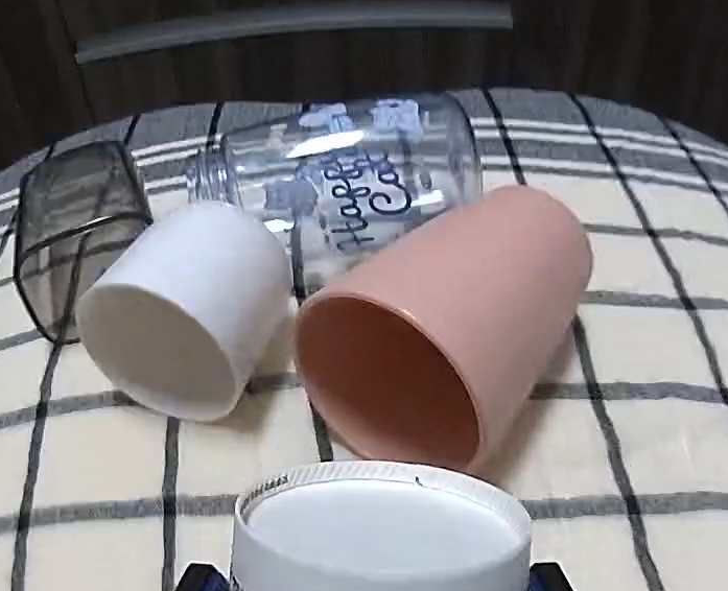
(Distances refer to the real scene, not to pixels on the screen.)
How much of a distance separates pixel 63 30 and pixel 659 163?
2.550ft

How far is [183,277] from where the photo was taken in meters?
0.206

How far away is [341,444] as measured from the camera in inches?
8.92

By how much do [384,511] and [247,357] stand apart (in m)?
0.128

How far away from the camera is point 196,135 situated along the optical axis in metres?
0.416

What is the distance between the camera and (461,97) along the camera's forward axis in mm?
431

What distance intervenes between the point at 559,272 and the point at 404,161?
0.081 m

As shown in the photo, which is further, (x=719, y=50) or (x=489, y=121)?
(x=719, y=50)

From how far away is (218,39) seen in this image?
79.8cm

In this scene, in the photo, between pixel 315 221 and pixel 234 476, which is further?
pixel 315 221

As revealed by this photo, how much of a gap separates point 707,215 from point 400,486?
0.302 m

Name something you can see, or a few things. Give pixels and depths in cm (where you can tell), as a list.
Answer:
- clear printed glass jar [352, 180]
- white cup [186, 322]: 20.1 cm
- dark transparent cup [73, 220]
- pink cup [437, 334]: 16.8 cm

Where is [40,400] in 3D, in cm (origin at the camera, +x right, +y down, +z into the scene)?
(-13.9, 4.0, 25.0)

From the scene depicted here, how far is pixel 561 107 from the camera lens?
419 mm

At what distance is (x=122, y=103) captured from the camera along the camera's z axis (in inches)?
33.80

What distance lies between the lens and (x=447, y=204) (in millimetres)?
264

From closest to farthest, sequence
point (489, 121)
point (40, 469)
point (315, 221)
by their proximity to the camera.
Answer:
point (40, 469)
point (315, 221)
point (489, 121)

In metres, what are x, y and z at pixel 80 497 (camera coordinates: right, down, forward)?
(-0.106, 0.071, 0.213)
